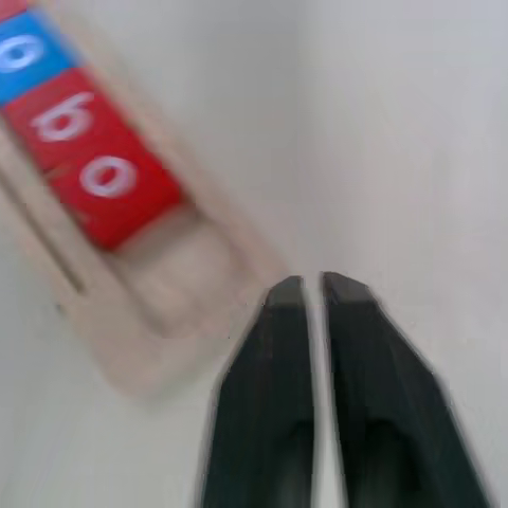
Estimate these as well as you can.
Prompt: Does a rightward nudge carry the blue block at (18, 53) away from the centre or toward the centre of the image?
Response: Toward the centre.

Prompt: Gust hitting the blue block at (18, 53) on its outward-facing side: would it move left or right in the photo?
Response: Right.

